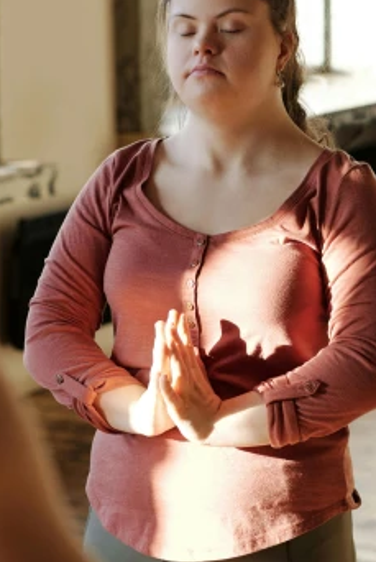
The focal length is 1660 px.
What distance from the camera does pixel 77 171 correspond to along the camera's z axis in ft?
19.1

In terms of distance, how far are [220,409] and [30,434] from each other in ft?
4.70

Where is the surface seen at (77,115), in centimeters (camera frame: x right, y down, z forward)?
(-38, -58, 578)

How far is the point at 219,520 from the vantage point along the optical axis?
6.78 feet

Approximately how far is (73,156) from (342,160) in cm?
367

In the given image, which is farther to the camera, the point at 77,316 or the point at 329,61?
the point at 329,61

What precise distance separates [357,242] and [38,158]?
357cm

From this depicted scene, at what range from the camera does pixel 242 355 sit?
2.12 meters

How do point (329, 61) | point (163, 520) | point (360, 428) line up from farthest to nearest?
point (329, 61)
point (360, 428)
point (163, 520)

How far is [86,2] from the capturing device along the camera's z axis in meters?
5.76

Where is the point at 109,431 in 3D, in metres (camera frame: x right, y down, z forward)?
(-0.10, 0.20, 2.17)

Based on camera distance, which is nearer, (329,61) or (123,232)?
(123,232)

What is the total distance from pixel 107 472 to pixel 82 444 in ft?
9.94

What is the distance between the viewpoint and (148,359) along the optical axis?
2168 millimetres

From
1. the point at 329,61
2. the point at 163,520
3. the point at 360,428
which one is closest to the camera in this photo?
the point at 163,520

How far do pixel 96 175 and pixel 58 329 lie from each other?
23cm

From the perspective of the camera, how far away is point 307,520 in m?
2.07

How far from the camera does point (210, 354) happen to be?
212 cm

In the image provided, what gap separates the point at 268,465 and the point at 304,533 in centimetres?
9

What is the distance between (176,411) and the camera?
2.02 metres

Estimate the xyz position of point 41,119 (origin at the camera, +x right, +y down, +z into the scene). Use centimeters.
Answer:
(-49, -55, 557)

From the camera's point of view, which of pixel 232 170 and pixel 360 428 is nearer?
pixel 232 170

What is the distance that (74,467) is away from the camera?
16.2 ft
